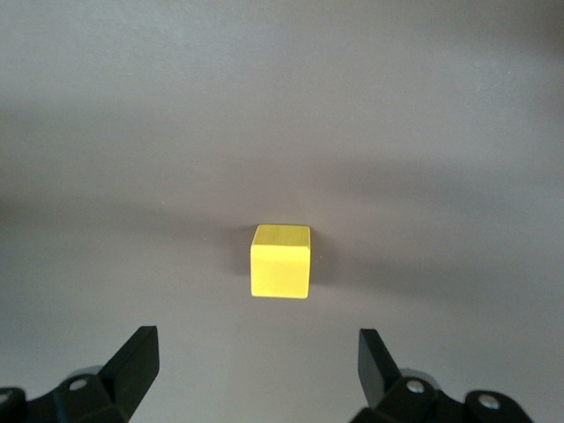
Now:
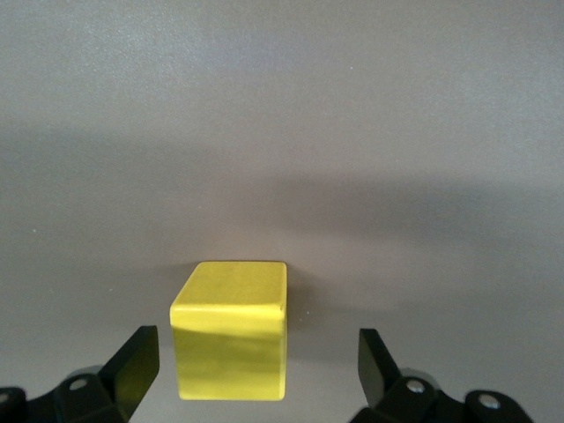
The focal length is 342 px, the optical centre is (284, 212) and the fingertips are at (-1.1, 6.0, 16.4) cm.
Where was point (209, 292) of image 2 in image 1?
[269, 239]
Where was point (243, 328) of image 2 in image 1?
[288, 258]
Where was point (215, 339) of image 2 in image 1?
[272, 263]
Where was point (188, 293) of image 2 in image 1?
[258, 239]
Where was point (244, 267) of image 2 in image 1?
[286, 228]
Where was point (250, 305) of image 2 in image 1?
[292, 246]
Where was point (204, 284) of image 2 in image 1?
[265, 235]
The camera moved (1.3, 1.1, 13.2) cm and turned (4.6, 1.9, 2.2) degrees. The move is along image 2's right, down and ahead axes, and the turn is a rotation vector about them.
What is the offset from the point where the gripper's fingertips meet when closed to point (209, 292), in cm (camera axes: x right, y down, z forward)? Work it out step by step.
Same point in image 1: (269, 239)
Lens distortion: small
With the camera's turn undone = (269, 239) rotated by (-4.6, -1.9, -2.2) degrees = (259, 268)
Disparity in x = 259 − 209 = 50 px
Pixels from centre = 259 − 284 = -25 px
Depth = (focal length × move right − pixels from centre × move ahead) ÷ disparity = (342 × 1.3 − (-25) × 13.2) ÷ 50 = (444.6 − (-330)) ÷ 50 = 774.6 ÷ 50 = 15.5 cm
Right of the camera = (x − centre x) × depth ÷ focal length = (209 − 284) × 15.5 ÷ 342 = -3.4 cm
Down from the camera = (y − centre y) × depth ÷ focal length = (292 − 212) × 15.5 ÷ 342 = 3.6 cm
Offset = (right, down, depth) − fingertips = (-3.4, 3.6, 15.5) − (-1.1, 6.0, 16.4) = (-2.3, -2.4, -0.9) cm
Would the fingertips close on that exact spot? no
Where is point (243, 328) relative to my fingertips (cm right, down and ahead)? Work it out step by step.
Same point in image 1: (288, 258)
Lens distortion: small
With the camera's turn undone = (288, 258) rotated by (-4.6, -1.9, -2.2) degrees = (279, 286)
Disparity in y = 286 − 328 = -42 px
Pixels from centre = 286 − 212 = 74 px
Depth = (focal length × move down − pixels from centre × move ahead) ÷ disparity = (342 × 1.1 − 74 × 13.2) ÷ (-42) = (376.2 − 976.8) ÷ (-42) = -600.6 ÷ (-42) = 14.3 cm
Right of the camera = (x − centre x) × depth ÷ focal length = (243 − 284) × 14.3 ÷ 342 = -1.7 cm
Down from the camera = (y − centre y) × depth ÷ focal length = (328 − 212) × 14.3 ÷ 342 = 4.9 cm
Offset = (right, down, depth) − fingertips = (-1.7, 4.9, 14.3) − (-1.1, 6.0, 16.4) = (-0.6, -1.1, -2.1) cm
Would the fingertips close on that exact spot? maybe
